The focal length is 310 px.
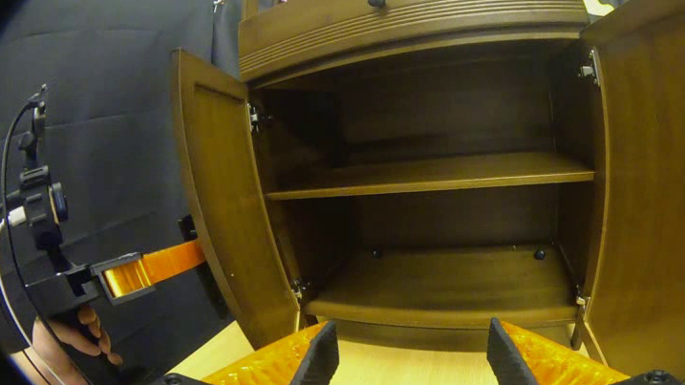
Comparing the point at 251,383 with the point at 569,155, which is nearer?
the point at 251,383

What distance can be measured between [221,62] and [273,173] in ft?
2.766

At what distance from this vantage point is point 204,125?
0.403m

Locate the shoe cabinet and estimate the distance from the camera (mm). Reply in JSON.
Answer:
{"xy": [419, 20], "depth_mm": 343}

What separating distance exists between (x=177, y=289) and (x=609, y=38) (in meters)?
1.332

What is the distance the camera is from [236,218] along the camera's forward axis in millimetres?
467

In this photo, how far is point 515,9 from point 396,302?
24.49 inches

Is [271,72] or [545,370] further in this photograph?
[271,72]

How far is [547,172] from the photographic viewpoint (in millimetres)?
365

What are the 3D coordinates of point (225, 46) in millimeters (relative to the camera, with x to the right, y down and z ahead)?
(-519, -670, 1075)

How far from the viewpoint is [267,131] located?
565 millimetres

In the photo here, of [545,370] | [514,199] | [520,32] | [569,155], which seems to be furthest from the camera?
[514,199]

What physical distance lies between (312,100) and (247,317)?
0.545 m

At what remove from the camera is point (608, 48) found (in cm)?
21.1

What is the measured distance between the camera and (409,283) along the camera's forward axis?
0.649 m

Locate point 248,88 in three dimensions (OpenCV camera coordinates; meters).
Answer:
(-0.178, -0.209, 0.510)

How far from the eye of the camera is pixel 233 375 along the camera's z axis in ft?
0.305

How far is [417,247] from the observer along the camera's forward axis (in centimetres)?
83.2
